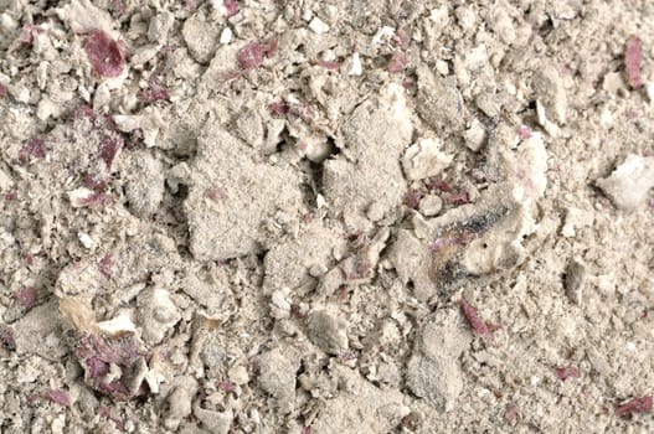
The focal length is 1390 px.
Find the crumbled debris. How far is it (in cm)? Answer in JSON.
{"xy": [438, 360], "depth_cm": 17.5}
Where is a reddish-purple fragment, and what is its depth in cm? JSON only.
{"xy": [106, 357], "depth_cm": 17.2}
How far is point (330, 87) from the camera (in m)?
0.178
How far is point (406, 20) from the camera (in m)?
0.182
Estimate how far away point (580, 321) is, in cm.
17.8
